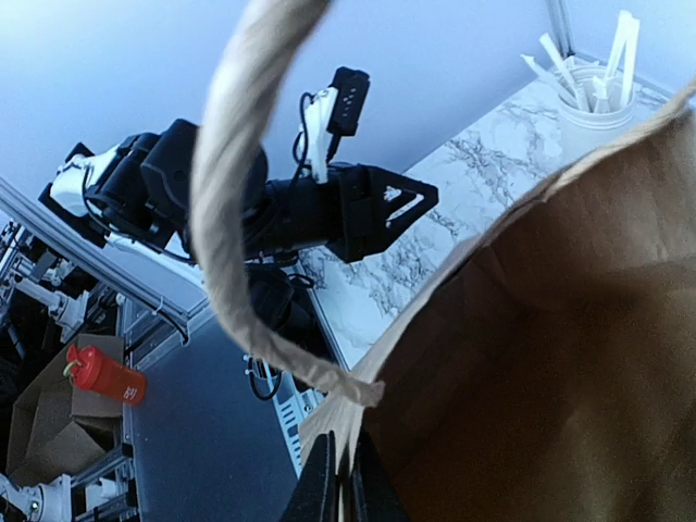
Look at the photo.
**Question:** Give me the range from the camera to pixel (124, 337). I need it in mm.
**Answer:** 870 millimeters

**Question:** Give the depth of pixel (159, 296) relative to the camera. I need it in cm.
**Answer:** 70.1 centimeters

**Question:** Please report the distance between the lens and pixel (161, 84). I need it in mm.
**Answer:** 475 millimeters

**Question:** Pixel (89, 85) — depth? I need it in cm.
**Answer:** 43.1 centimeters

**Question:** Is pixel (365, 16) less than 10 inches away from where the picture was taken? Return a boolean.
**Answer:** false

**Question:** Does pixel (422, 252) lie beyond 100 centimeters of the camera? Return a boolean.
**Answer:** false

